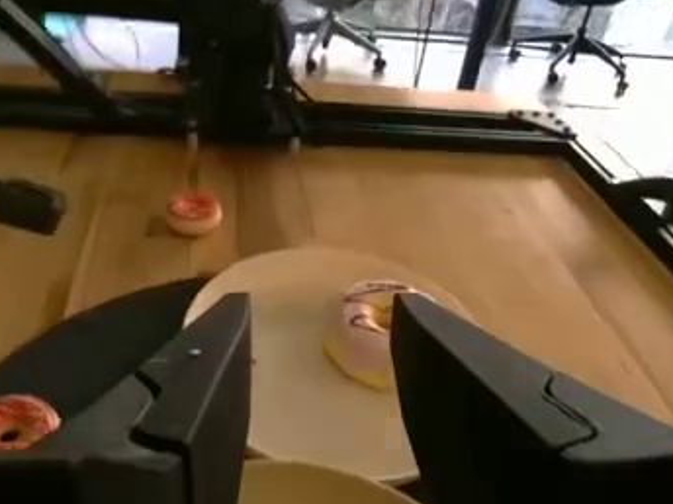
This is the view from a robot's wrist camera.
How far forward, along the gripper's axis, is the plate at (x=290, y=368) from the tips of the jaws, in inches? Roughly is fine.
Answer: About 10 inches.
